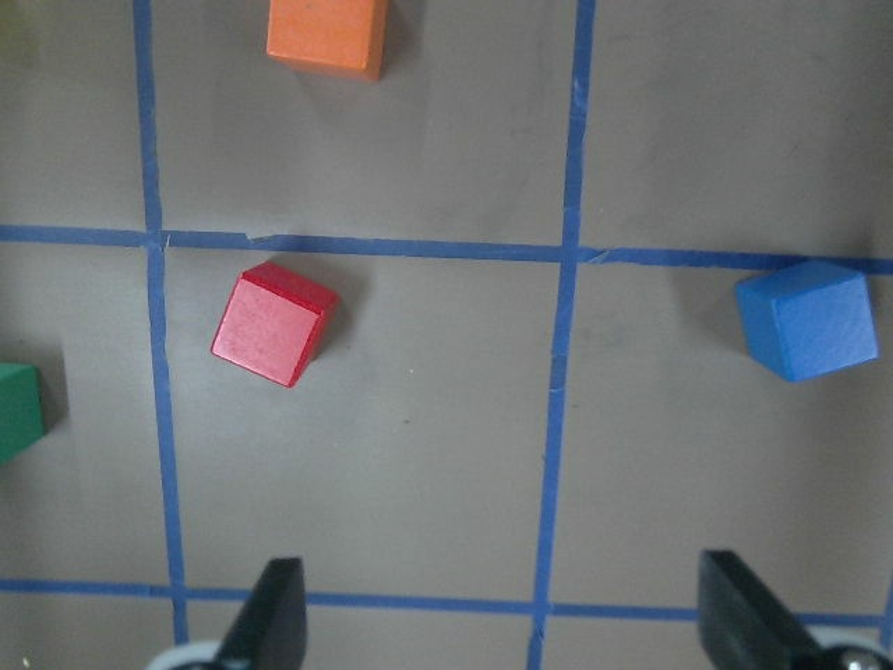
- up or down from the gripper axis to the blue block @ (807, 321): Up.
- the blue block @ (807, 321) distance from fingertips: 25.9 cm.
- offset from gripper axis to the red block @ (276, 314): 10.4 cm left, 4.8 cm up.
